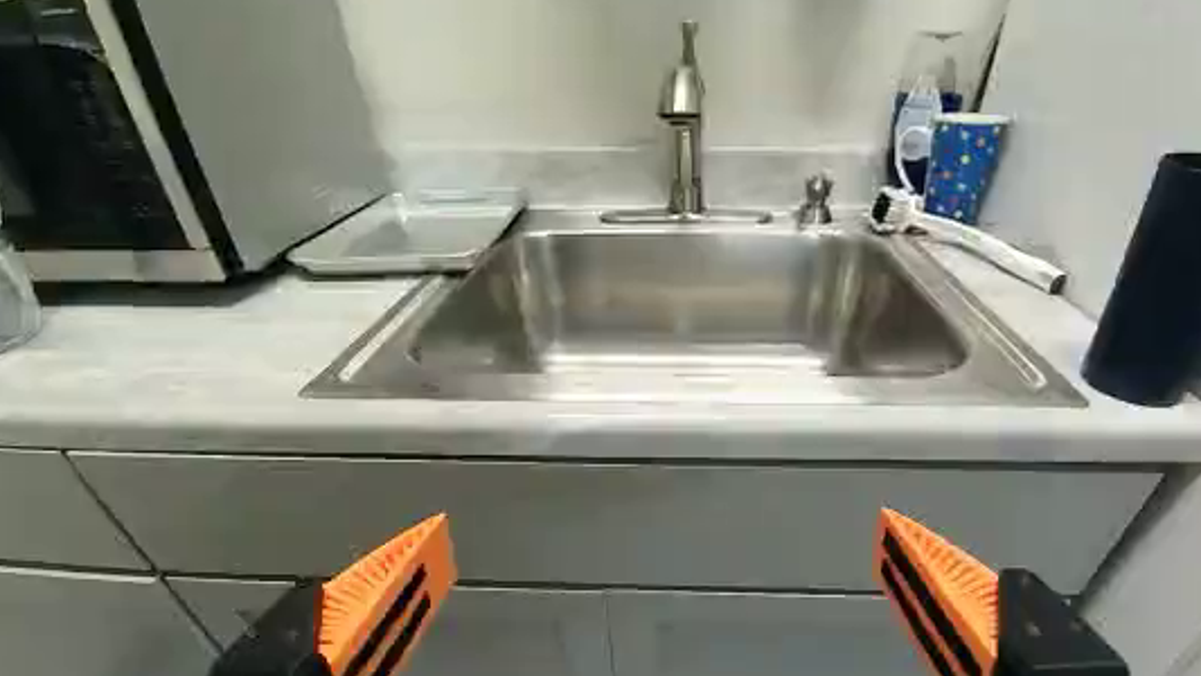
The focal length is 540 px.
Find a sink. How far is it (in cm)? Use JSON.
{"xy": [683, 314], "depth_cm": 84.0}
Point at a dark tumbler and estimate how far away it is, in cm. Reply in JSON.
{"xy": [1199, 282], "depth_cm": 34.9}
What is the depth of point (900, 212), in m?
0.728
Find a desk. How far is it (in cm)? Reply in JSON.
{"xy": [190, 372], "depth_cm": 47.5}
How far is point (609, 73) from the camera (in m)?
0.812
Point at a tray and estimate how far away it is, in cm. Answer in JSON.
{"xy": [408, 237], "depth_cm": 75.1}
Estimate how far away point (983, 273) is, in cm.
62.9
